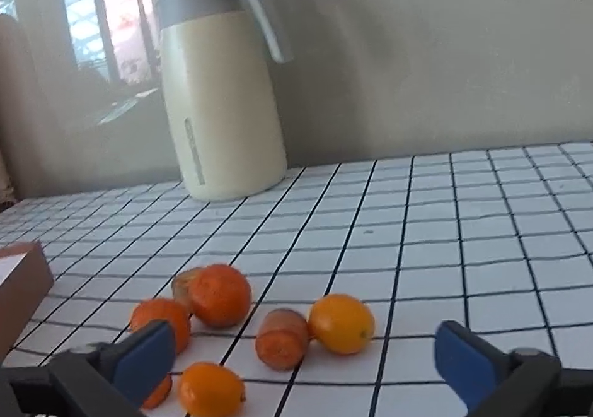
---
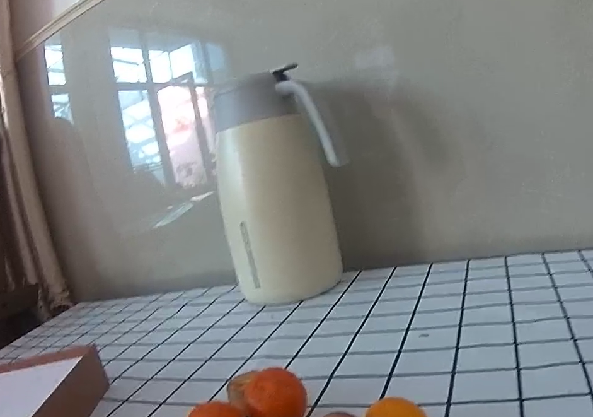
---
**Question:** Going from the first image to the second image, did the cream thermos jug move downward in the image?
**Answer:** yes

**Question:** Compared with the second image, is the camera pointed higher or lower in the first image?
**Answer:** lower

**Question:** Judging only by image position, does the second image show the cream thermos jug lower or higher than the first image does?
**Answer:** lower

